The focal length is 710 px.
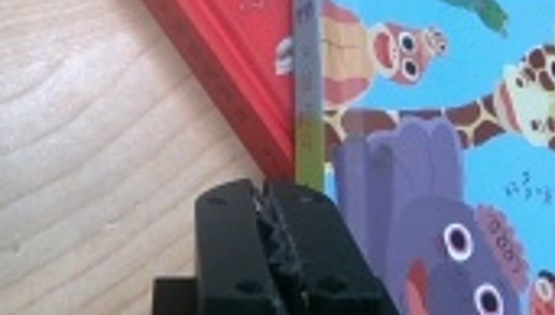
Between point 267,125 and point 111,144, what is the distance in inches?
1.37

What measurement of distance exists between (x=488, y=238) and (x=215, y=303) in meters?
0.111

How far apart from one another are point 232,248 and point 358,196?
0.228 feet

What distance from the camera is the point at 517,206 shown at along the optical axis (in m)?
0.181

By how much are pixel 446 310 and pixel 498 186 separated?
38 mm

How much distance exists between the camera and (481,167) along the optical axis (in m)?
0.179

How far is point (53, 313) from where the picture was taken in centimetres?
13.0

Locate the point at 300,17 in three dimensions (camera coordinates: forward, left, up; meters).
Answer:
(0.169, -0.004, 0.032)

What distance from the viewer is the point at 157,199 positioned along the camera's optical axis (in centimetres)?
15.1

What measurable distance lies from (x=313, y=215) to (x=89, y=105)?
0.070 metres

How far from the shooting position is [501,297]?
0.169 metres

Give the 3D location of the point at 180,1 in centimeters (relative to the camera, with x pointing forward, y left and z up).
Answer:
(15.6, 2.2, 3.4)

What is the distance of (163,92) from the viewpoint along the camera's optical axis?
160mm

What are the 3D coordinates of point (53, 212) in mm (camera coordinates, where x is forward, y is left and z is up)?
(137, 45, -11)

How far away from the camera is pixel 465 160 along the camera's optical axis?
0.577ft

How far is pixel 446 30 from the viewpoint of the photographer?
0.612 ft

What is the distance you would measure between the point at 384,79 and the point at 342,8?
19 mm

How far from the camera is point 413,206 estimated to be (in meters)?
0.162
